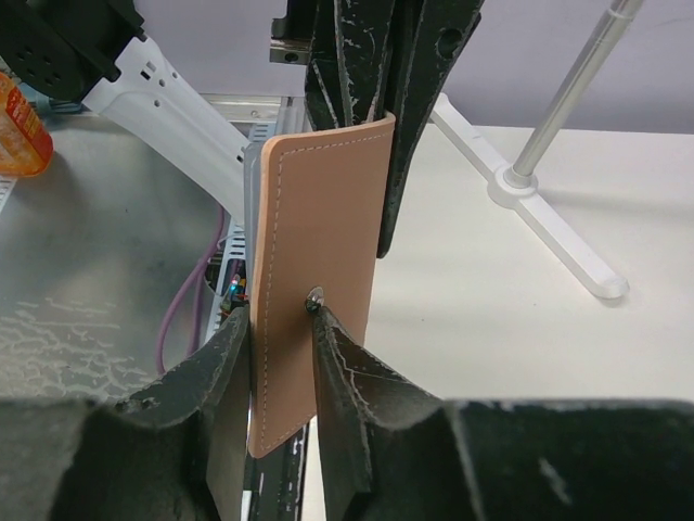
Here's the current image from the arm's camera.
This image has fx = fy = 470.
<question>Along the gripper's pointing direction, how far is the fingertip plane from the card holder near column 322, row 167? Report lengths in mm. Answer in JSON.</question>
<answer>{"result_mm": 19}</answer>
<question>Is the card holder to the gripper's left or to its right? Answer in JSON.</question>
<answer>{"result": "right"}</answer>
